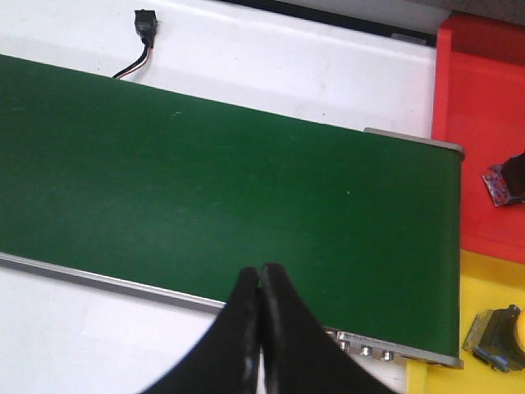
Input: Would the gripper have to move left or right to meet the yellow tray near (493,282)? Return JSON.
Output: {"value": "right"}
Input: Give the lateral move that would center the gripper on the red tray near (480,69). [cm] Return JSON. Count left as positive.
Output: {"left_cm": -22.7}
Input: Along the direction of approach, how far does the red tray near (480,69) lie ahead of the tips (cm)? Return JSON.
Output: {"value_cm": 35.1}
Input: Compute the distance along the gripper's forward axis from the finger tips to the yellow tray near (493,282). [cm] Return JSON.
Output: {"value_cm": 19.2}
